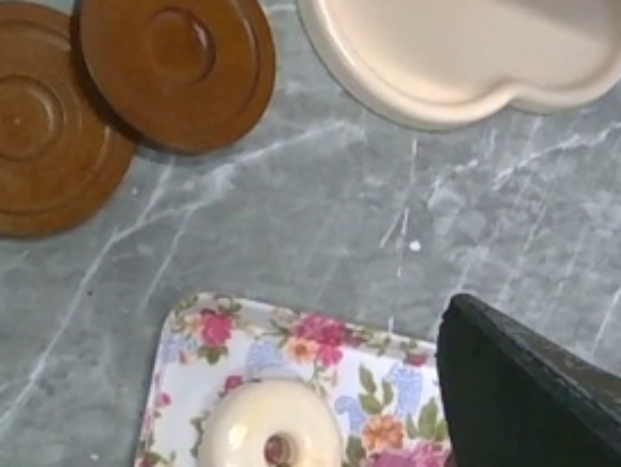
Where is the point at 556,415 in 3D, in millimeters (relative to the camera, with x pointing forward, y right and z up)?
(102, 27, -20)

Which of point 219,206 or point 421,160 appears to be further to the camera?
point 421,160

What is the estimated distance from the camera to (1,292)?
0.392 meters

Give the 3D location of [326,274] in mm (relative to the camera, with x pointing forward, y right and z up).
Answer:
(476, 7, -21)

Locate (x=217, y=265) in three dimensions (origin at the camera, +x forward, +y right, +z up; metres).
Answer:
(0.447, -0.047, -0.016)

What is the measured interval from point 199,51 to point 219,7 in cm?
2.6

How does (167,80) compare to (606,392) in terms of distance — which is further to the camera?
(167,80)

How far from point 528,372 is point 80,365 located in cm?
32.8

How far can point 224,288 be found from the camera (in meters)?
0.448

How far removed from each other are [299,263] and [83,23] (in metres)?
0.164

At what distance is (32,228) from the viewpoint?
15.46 inches

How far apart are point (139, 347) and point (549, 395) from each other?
33.8cm

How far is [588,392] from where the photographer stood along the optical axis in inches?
4.04

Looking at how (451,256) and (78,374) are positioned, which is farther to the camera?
(451,256)

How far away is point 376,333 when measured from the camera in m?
0.470

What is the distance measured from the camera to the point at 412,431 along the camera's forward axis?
0.488 m

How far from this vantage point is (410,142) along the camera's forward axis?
0.513m

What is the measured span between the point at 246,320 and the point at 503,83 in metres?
0.217

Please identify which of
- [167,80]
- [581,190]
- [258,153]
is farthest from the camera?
[581,190]

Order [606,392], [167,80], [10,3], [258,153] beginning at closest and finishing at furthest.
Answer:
[606,392], [10,3], [167,80], [258,153]

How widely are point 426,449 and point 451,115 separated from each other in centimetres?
18.4

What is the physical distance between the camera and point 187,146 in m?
0.423

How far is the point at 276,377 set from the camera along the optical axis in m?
0.452
